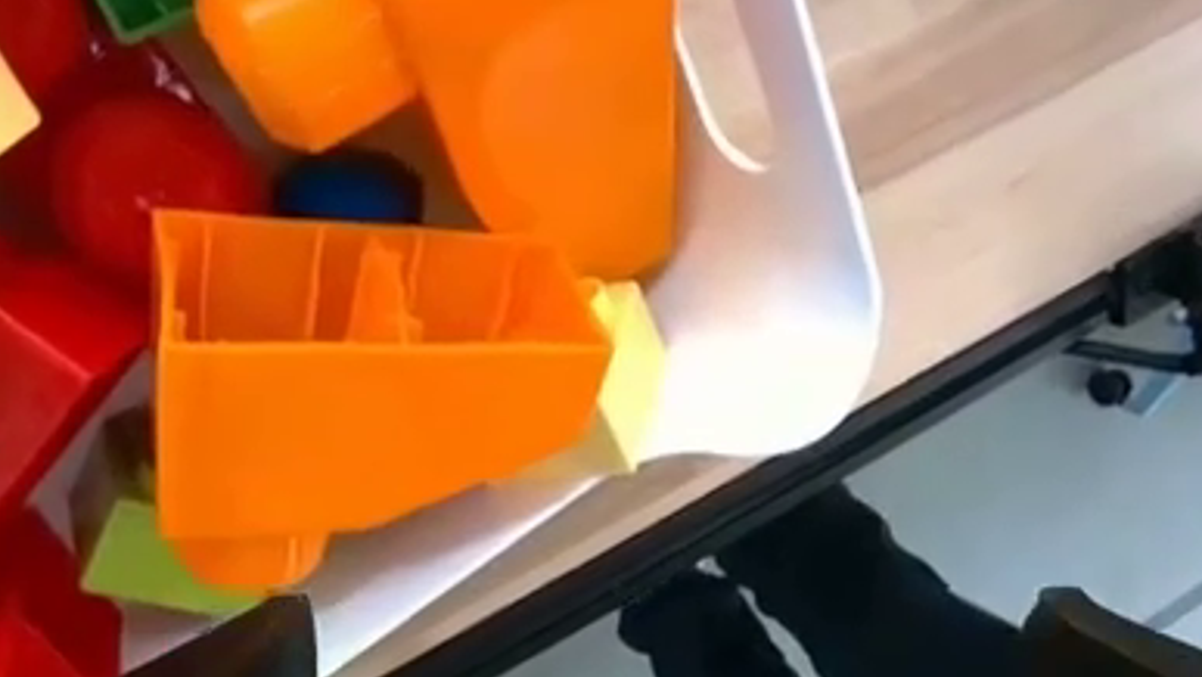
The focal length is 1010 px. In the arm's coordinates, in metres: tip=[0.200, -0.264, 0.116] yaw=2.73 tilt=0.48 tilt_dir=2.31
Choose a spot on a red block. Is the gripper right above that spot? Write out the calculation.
Red block: at (45, 343)
Spot straight below the gripper: (488, 427)
Offset right in the image ≈ -0.056 m
Offset up in the image ≈ 0.016 m
Image right, in the arm's axes = (cos(yaw), sin(yaw)) = (cos(2.73), sin(2.73)) = (-0.916, 0.400)
Image up, in the arm's axes = (-sin(yaw), cos(yaw)) = (-0.400, -0.916)
Move = offset right × image right + offset up × image up = -0.056 × (-0.916, 0.400) + 0.016 × (-0.400, -0.916) = (0.045, -0.037) m
New position = tip + move = (0.200, -0.264) + (0.045, -0.037) = (0.245, -0.301) m
Length of the move = √(0.045² + (-0.037)²) = 0.058 m
Lined up (within 0.02 m)? 0.058 ≥ 0.02, so no
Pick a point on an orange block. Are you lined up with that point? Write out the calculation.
Orange block: at (383, 352)
Spot straight below the gripper: (488, 427)
Offset right in the image ≈ -0.016 m
Offset up in the image ≈ 0.016 m
Image right, in the arm's axes = (cos(yaw), sin(yaw)) = (cos(2.73), sin(2.73)) = (-0.916, 0.400)
Image up, in the arm's axes = (-sin(yaw), cos(yaw)) = (-0.400, -0.916)
Move = offset right × image right + offset up × image up = -0.016 × (-0.916, 0.400) + 0.016 × (-0.400, -0.916) = (0.008, -0.021) m
New position = tip + move = (0.200, -0.264) + (0.008, -0.021) = (0.208, -0.285) m
Length of the move = √(0.008² + (-0.021)²) = 0.022 m
Lined up (within 0.02 m)? 0.022 ≥ 0.02, so no
